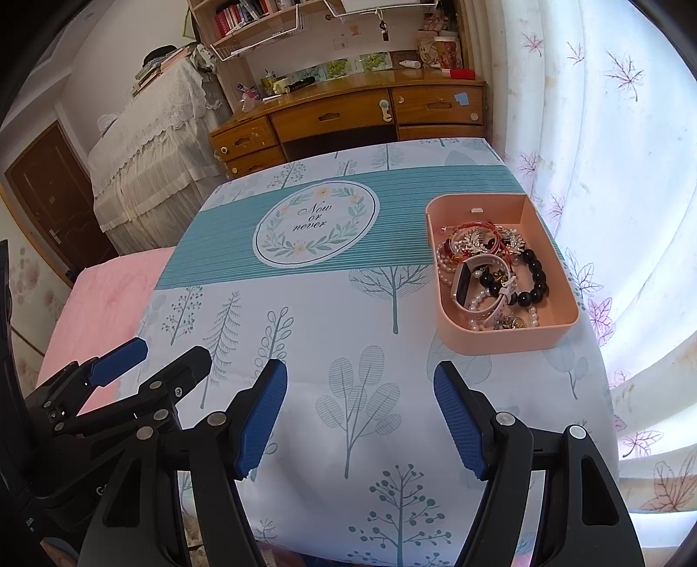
* **the pink tray at pixel [546, 270] distance to camera (cm):** 23.3
* **the point at [234, 150] camera range (cm):** 100.9
* **the point at [171, 288] or the point at [293, 310] farther away:** point at [171, 288]
* **true distance the pink tray at pixel [546, 270] to the point at [506, 424] (cm):** 23.4
